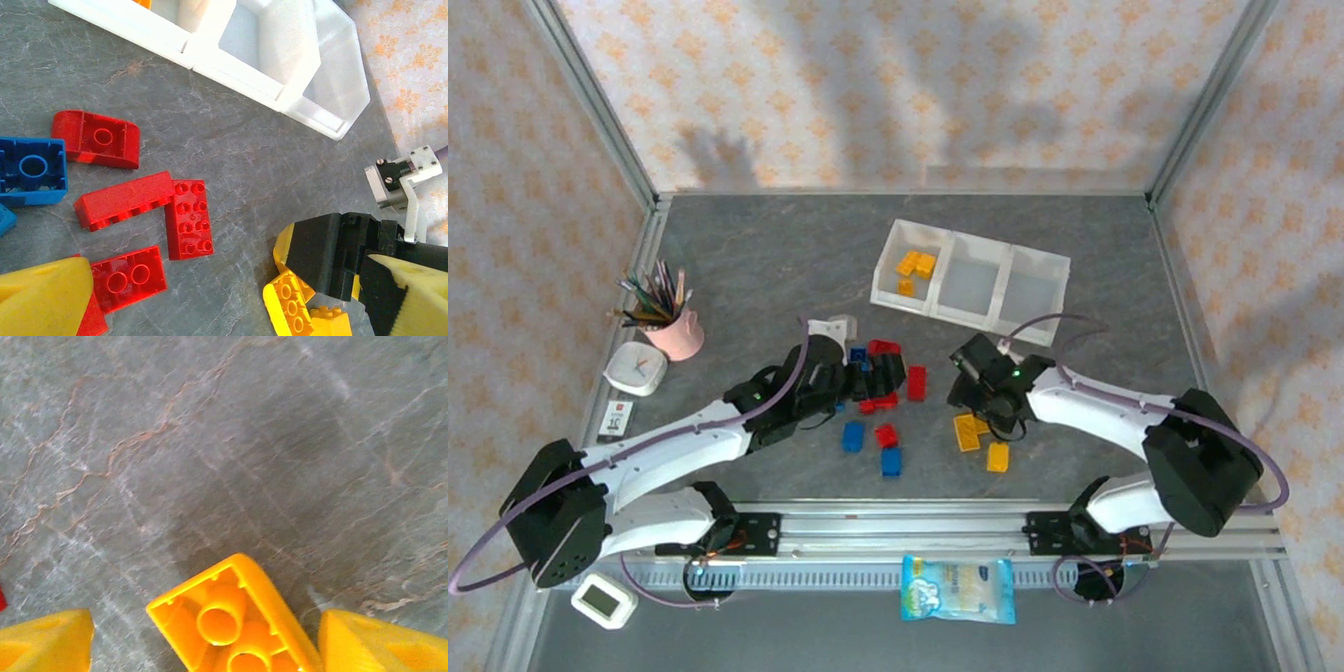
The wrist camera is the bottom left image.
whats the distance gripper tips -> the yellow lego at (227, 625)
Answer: 0.6 centimetres.
